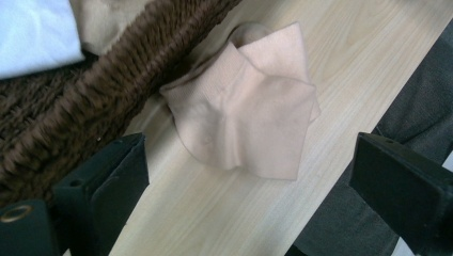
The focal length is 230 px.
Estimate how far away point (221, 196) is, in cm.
20.2
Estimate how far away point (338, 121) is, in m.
0.217
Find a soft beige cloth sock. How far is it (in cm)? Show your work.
Location: (243, 104)
Endpoints: (177, 125), (314, 90)
Size in pixels = √((314 - 177)² + (125 - 90)²) = 141 px
Actual size ≈ 11.1 cm
Distance from the camera = focal length × actual size / size in pixels = 230 × 11.1 / 141 = 18.1 cm
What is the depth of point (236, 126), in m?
0.168
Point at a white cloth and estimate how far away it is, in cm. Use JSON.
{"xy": [40, 43], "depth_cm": 16.1}
